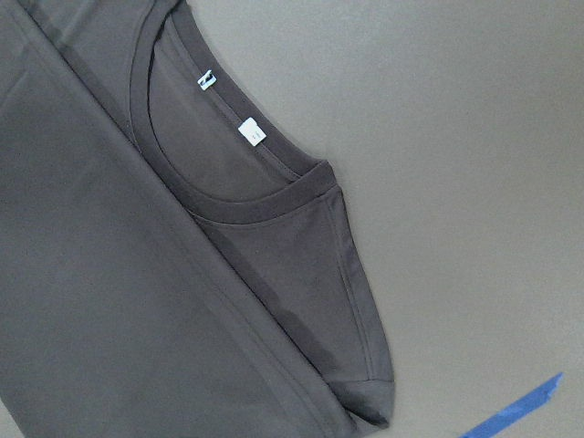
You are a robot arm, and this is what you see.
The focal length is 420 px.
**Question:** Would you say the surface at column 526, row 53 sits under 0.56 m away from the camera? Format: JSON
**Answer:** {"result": true}

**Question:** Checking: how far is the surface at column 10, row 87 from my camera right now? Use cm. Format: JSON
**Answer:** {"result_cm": 37.9}

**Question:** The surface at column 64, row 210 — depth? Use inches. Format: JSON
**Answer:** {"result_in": 14.5}

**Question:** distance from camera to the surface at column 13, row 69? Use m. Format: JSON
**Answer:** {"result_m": 0.377}

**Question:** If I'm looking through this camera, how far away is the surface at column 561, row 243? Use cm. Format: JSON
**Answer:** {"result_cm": 25.3}

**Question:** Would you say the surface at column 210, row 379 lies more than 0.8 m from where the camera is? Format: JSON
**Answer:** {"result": false}

